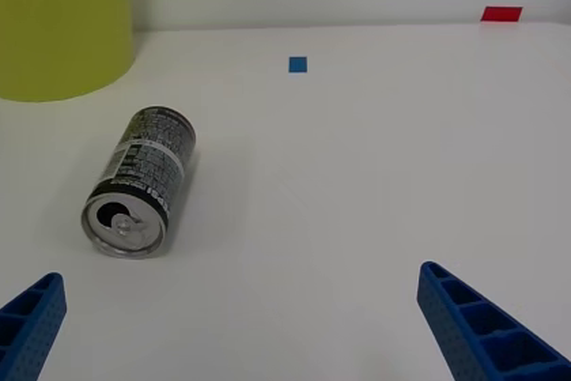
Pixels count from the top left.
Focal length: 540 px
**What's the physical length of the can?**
Roughly 0.113 meters.

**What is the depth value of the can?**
Roughly 0.324 meters.

